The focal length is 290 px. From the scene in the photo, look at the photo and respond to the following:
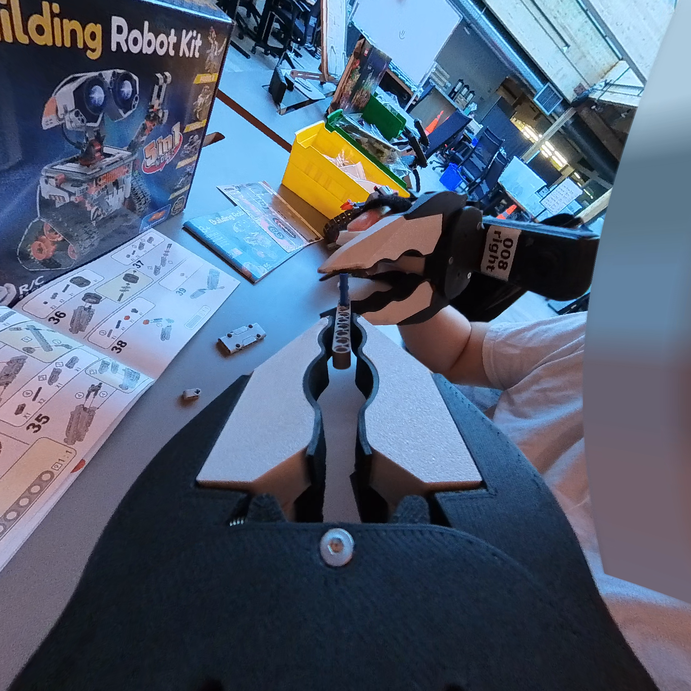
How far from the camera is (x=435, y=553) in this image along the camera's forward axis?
49 millimetres

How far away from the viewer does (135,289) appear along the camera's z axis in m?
0.313

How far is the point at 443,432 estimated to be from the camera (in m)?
0.075

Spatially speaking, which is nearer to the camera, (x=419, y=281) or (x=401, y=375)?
(x=401, y=375)

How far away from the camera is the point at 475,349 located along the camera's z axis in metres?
0.421

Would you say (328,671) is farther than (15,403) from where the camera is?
No

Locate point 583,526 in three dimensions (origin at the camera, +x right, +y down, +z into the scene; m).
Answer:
(0.221, 0.168, 0.269)

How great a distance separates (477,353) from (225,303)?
35.5cm

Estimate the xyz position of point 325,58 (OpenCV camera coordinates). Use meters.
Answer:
(-0.072, -1.030, 1.040)

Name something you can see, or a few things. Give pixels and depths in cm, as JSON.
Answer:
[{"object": "robot kit box", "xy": [104, 130], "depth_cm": 22.0}, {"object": "small grey connector", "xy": [192, 393], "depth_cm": 28.2}, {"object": "open instruction booklet", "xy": [74, 355], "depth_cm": 23.6}, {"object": "short blue pin", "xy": [343, 287], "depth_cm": 14.9}, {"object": "grey plate", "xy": [242, 337], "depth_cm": 35.1}]

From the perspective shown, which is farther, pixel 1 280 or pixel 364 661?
pixel 1 280

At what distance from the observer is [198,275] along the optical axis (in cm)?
37.3

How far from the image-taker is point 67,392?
0.220 m

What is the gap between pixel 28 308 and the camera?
249 mm

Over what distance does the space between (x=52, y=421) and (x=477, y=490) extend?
11.17 inches

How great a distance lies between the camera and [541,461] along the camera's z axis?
1.024 feet

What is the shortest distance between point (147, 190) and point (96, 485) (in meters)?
0.287

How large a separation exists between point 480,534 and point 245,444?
5.5cm
